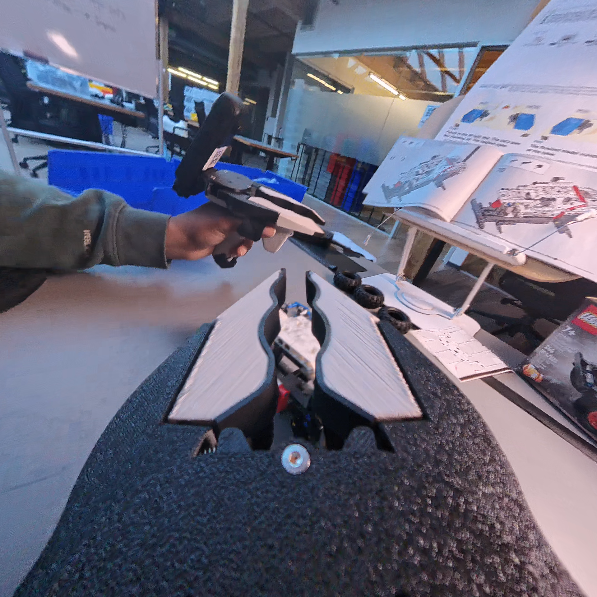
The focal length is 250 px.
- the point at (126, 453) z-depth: 56 mm
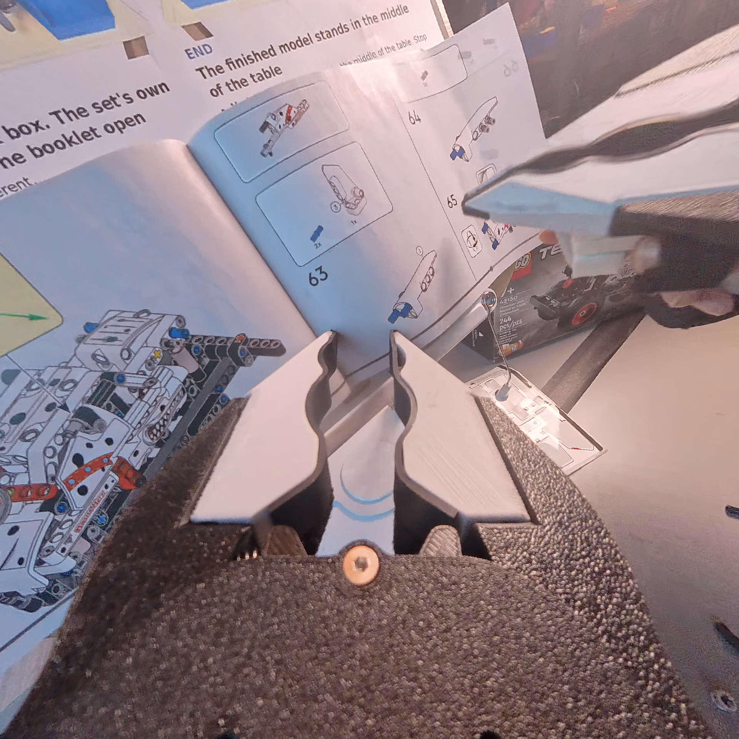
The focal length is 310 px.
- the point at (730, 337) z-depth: 309 mm
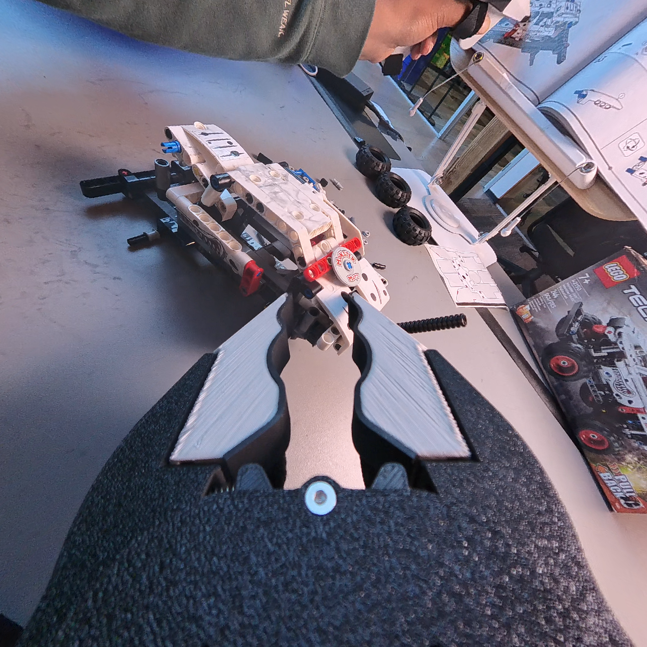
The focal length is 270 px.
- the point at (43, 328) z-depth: 143 mm
